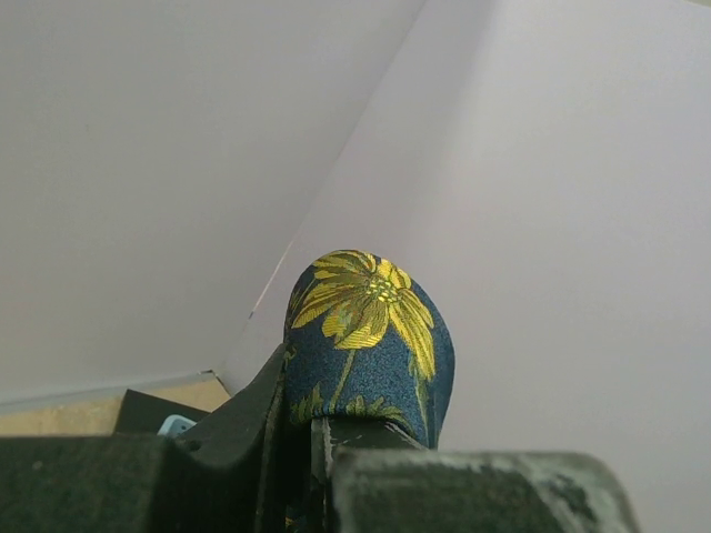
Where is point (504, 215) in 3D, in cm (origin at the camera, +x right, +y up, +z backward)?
(21.2, 7.2, -69.3)

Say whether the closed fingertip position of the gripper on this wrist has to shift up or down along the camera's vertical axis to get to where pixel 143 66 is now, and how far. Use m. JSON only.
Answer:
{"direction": "up", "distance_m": 0.263}

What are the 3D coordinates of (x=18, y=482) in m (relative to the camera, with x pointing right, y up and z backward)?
(-0.023, -0.015, -0.031)

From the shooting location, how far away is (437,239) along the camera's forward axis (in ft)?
2.471

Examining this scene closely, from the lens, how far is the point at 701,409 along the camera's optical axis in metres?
0.560

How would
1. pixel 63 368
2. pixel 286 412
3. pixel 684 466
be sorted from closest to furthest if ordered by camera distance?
pixel 286 412, pixel 684 466, pixel 63 368

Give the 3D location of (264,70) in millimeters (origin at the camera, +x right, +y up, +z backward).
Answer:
(-129, 276, -669)

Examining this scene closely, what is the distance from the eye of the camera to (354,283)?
11.4 centimetres

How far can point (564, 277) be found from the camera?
0.646 m

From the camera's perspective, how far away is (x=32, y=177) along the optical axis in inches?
21.10

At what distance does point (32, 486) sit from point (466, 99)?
2.533 feet

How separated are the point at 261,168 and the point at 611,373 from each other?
1.919 ft

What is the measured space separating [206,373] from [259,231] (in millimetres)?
357

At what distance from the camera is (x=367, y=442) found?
7.6cm

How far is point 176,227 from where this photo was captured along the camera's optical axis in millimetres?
725

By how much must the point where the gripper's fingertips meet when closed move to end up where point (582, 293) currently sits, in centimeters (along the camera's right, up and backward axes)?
(31.0, -0.9, -48.6)

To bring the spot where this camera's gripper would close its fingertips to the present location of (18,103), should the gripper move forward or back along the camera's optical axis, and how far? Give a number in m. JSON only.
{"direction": "forward", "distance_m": 0.336}

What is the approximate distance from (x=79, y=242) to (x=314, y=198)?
41.8 cm

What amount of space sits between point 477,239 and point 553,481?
704mm

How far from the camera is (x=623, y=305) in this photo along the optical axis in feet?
1.991

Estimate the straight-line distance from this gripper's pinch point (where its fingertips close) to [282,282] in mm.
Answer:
807

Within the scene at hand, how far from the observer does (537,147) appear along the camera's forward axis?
2.196ft

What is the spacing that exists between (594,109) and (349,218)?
409 millimetres

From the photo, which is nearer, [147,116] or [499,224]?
[147,116]

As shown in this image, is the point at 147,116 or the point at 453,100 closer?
the point at 147,116

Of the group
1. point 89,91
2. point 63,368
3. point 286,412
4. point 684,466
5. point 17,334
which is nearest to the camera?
point 286,412
